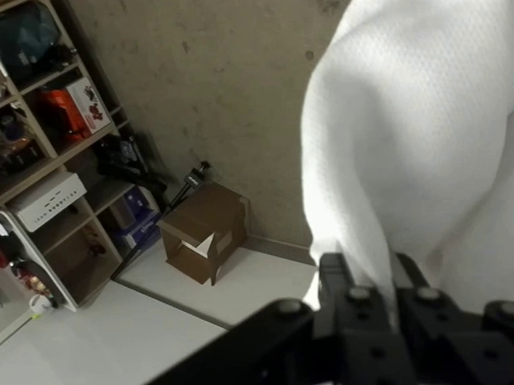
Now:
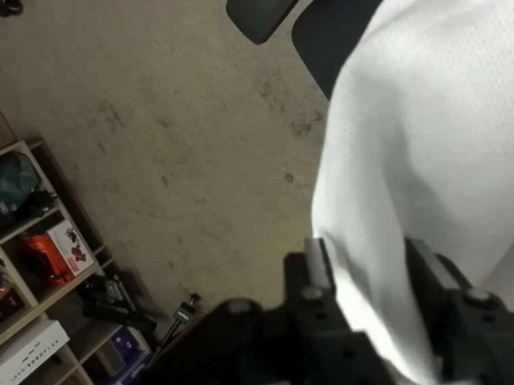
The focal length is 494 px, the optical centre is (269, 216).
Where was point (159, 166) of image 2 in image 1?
[180, 31]
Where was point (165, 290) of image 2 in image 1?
[177, 156]
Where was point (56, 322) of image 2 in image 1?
[75, 175]
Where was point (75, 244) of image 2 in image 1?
[93, 103]
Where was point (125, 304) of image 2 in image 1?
[138, 165]
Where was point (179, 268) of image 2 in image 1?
[192, 136]
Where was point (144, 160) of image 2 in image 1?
[166, 22]
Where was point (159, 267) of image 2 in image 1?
[172, 133]
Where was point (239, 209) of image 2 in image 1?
[256, 83]
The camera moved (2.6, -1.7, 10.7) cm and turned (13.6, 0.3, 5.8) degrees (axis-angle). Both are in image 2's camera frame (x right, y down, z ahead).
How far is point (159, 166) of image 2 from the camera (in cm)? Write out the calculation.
Match in image 1: (180, 31)
Lens distortion: small
With the camera's turn undone = (180, 31) rotated by (-13.6, -0.3, -5.8) degrees = (171, 165)
Disparity in x = 171 - 159 = 12 px
Pixels from centre = 171 - 269 = -98 px
Depth = (focal length * move right - pixels from centre * move ahead) / disparity = (494 * 2.6 - (-98) * 10.7) / 12 = (1284.4 - (-1048.6)) / 12 = 2333 / 12 = 194.4 cm
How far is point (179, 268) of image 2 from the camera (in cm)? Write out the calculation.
Match in image 1: (192, 136)
Lens distortion: small
With the camera's turn undone = (192, 136) rotated by (-13.6, -0.3, -5.8) degrees = (188, 262)
Disparity in x = 188 - 179 = 9 px, too small to triangulate
Estimated depth: about 224.2 cm
